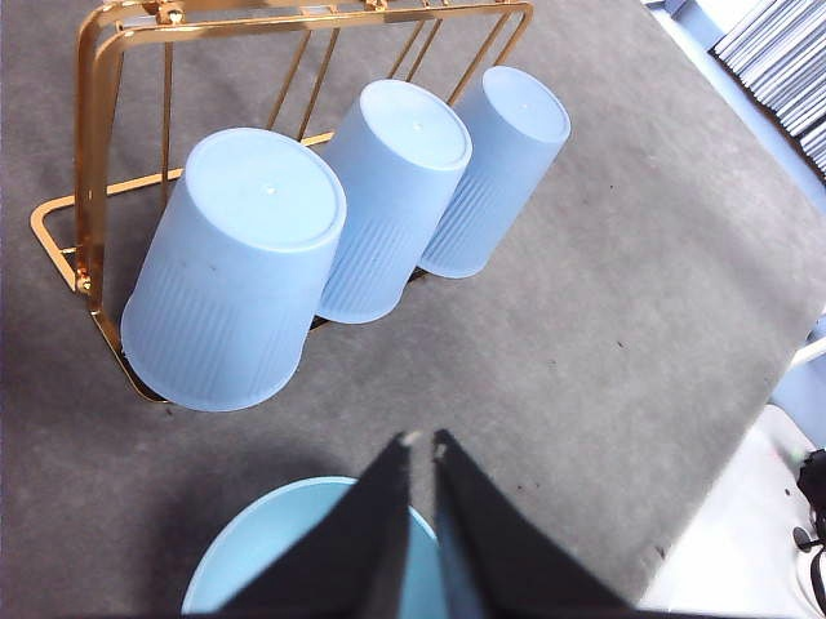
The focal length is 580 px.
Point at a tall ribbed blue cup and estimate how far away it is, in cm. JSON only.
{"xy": [518, 123], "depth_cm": 30.0}
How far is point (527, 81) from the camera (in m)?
0.326
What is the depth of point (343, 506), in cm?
9.1
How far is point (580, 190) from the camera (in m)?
0.563
